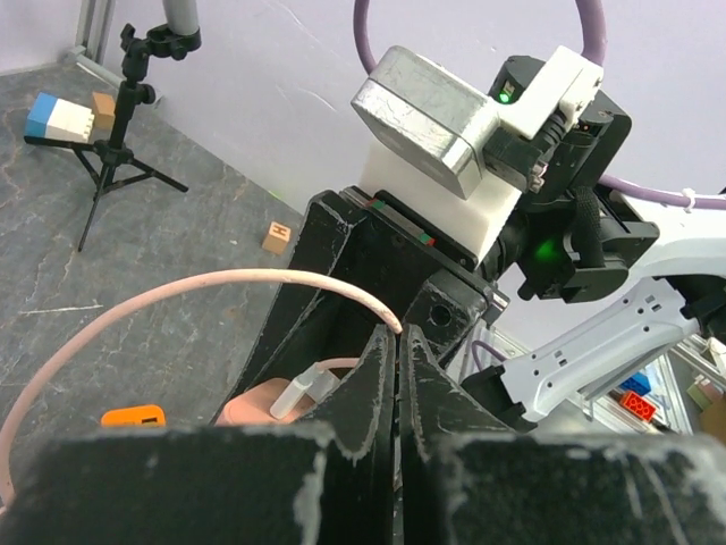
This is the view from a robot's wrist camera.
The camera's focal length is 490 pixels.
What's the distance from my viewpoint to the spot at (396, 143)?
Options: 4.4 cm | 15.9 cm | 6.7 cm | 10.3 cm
15.9 cm
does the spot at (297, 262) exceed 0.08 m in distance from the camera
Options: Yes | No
Yes
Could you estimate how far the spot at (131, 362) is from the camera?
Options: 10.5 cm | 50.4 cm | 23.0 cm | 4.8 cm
50.4 cm
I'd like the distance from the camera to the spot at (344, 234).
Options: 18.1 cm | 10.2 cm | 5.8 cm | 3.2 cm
18.1 cm
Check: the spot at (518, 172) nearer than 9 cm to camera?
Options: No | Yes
No
